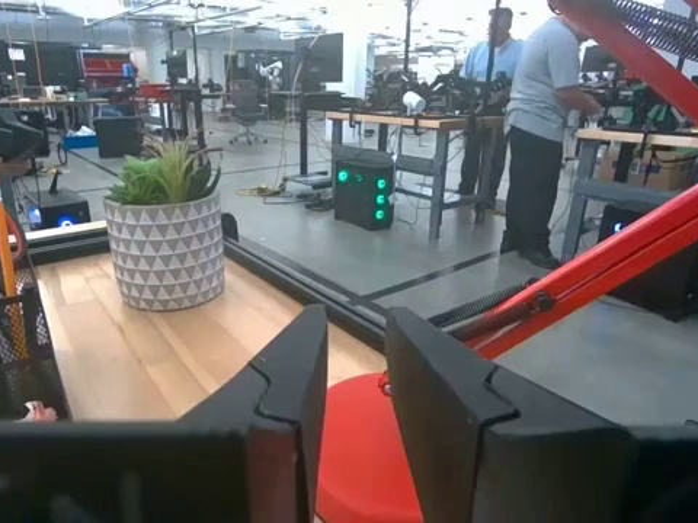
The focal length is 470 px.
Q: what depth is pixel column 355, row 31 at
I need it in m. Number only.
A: 3.61
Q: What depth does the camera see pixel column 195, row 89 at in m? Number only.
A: 4.14
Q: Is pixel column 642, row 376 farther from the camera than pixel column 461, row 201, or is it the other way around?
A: pixel column 461, row 201
